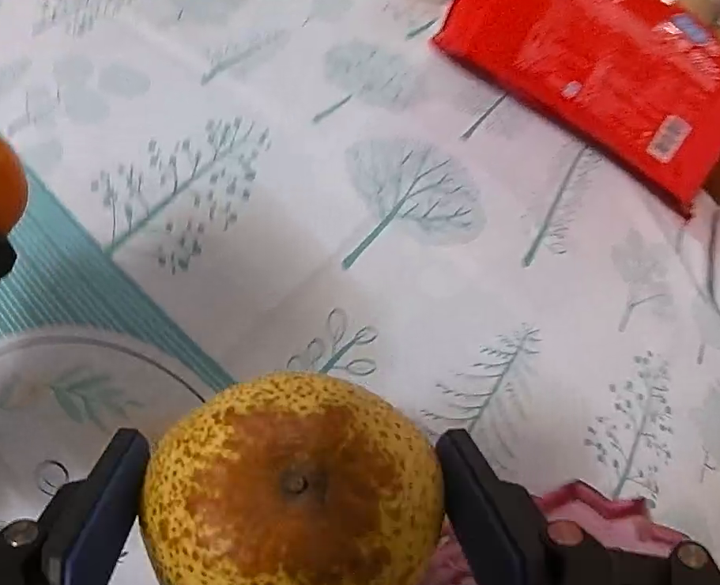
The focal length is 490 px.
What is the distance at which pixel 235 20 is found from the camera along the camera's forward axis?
343 mm

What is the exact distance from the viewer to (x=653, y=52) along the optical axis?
30.7 cm

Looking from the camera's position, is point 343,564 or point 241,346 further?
point 241,346

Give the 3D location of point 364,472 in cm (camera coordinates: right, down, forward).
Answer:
(0.2, 3.5, 8.9)

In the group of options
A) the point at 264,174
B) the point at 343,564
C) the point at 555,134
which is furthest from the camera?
the point at 555,134

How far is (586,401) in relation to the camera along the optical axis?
0.279m

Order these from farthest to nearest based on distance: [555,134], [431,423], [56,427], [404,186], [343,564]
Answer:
[555,134] → [404,186] → [431,423] → [56,427] → [343,564]

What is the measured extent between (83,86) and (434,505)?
13.16 inches

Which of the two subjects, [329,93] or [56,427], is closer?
[56,427]

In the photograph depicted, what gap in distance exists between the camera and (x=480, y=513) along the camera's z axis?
89 mm

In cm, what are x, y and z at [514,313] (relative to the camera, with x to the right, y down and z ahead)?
(9.7, 1.2, 29.0)

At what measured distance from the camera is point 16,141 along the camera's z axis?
0.243m

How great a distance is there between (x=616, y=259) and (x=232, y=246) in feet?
0.935

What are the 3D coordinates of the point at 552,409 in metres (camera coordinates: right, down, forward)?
(0.118, 0.068, 0.269)

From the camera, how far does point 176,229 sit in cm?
25.0

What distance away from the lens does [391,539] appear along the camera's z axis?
0.279 feet

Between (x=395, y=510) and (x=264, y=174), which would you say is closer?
(x=395, y=510)

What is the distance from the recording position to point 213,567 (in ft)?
0.252

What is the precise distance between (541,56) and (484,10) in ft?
0.193

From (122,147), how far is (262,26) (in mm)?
169

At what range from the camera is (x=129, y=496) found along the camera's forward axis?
91 millimetres

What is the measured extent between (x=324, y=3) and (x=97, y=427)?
39.2 centimetres

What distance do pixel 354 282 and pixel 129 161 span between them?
154mm
